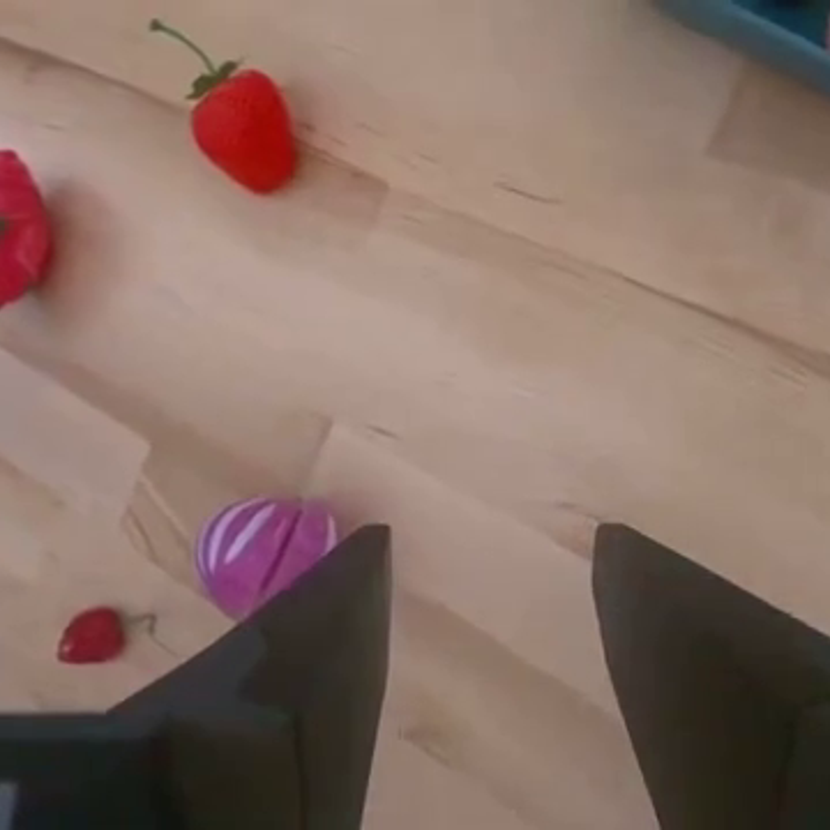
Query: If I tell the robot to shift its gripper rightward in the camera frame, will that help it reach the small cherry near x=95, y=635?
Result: No.
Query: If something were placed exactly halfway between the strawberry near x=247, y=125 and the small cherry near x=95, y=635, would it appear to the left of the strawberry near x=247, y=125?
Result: Yes.
